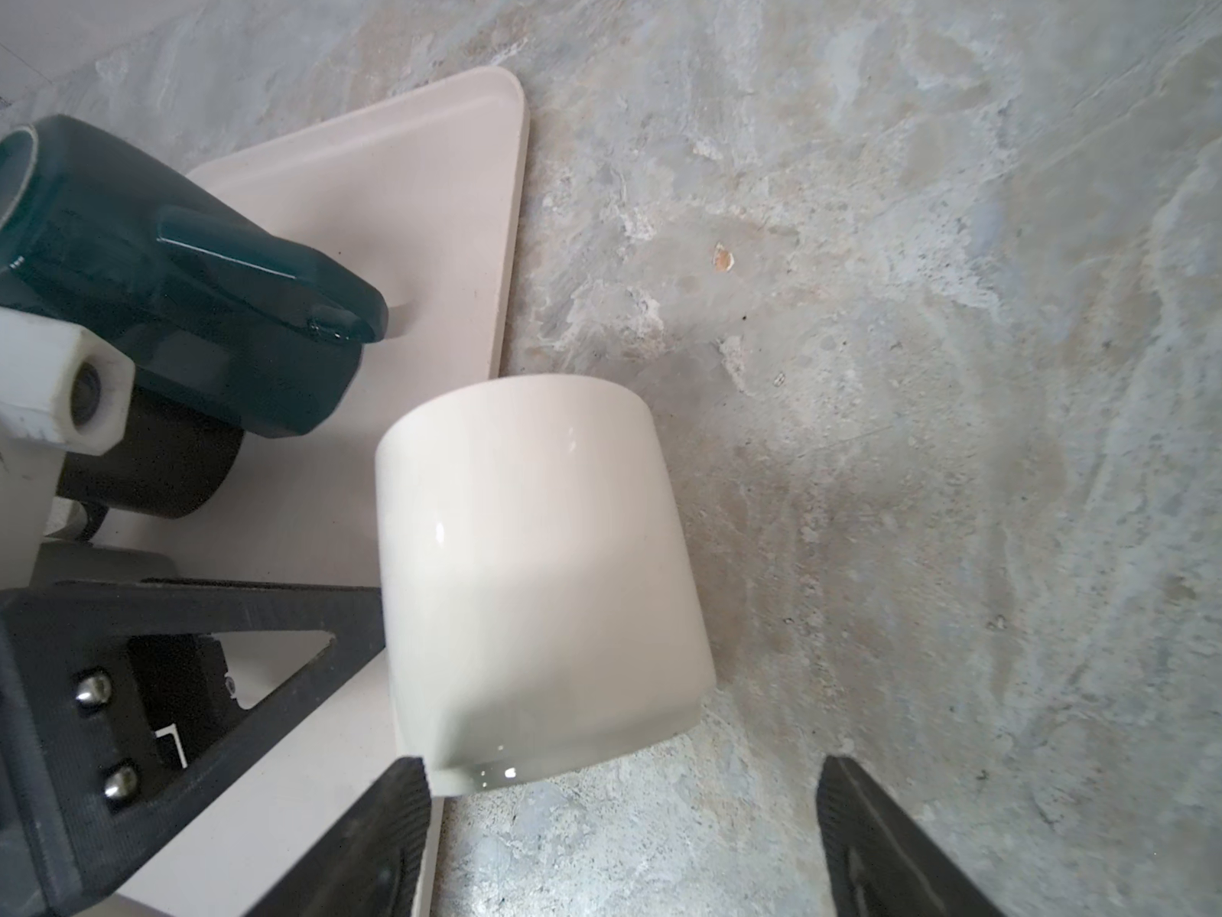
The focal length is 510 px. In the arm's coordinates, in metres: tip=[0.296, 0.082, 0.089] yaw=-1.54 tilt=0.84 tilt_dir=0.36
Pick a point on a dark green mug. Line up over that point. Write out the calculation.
Dark green mug: pixel (92, 239)
Going straight down, the gripper lands at: (709, 731)
Error right in the picture ~ -0.184 m
Error up in the picture ~ 0.147 m
Picture right, in the arm's axes = (cos(yaw), sin(yaw)) = (cos(-1.54), sin(-1.54)) = (0.031, -1.000)
Picture up, in the arm's axes = (-sin(yaw), cos(yaw)) = (1.000, 0.031)
Move = error right * picture right + error up * picture up = -0.184 * (0.031, -1.000) + 0.147 * (1.000, 0.031) = (0.141, 0.189) m
Target = tip + move = (0.296, 0.082) + (0.141, 0.189) = (0.437, 0.271) m
Length of the move = sqrt(0.141**2 + 0.189**2) = 0.236 m
Lined up before the move (within 0.02 m)? 0.236 >= 0.02, so no
